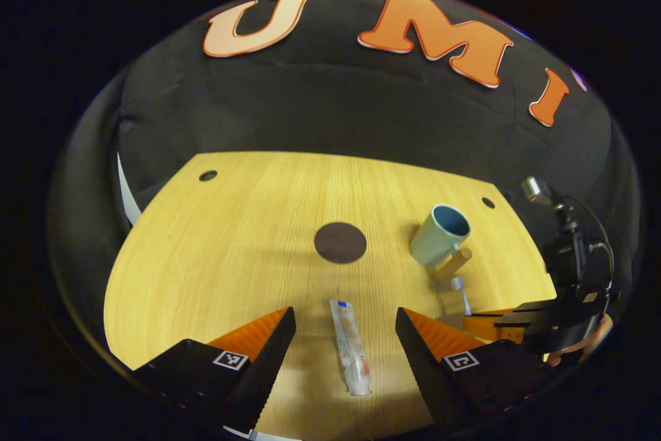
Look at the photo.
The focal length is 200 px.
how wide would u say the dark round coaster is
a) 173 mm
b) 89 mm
b
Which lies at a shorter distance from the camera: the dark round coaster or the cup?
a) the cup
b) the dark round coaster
a
